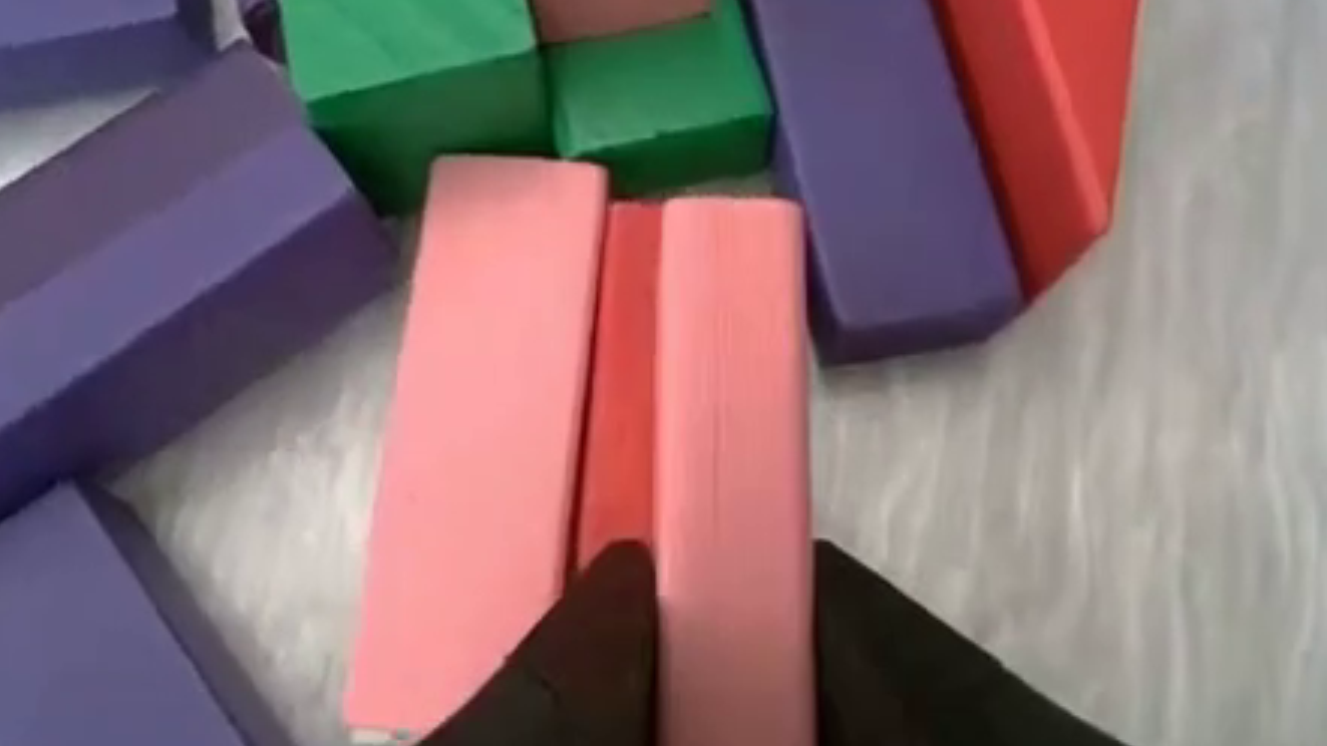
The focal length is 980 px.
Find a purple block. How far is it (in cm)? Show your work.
Location: (913, 278)
Endpoints: (777, 125), (952, 83)
Apparent size = sqrt((952 - 777)**2 + (125 - 83)**2) = 180 px
Real size ~ 2.4 cm
Distance from the camera = focal length * real size / apparent size = 980 * 2.4 / 180 = 13.1 cm
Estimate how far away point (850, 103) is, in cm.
12.8
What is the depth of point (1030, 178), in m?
0.12
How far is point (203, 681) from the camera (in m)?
0.11
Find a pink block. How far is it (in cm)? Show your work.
Location: (491, 368)
Endpoints: (390, 433), (574, 462)
Apparent size = sqrt((574 - 390)**2 + (462 - 433)**2) = 186 px
Real size ~ 2.3 cm
Distance from the camera = focal length * real size / apparent size = 980 * 2.3 / 186 = 12.1 cm
